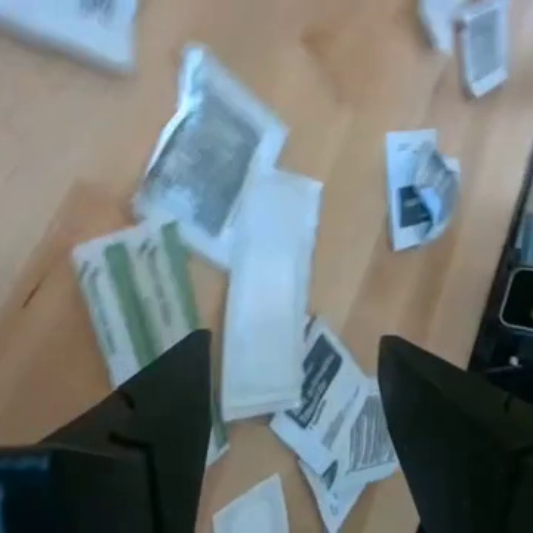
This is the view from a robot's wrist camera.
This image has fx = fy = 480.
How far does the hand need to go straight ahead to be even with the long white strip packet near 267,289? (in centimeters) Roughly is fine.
7 centimeters forward.
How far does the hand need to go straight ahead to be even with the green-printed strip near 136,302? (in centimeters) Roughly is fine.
3 centimeters forward.
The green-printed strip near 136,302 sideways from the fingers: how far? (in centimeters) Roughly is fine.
Around 5 centimeters to the left.
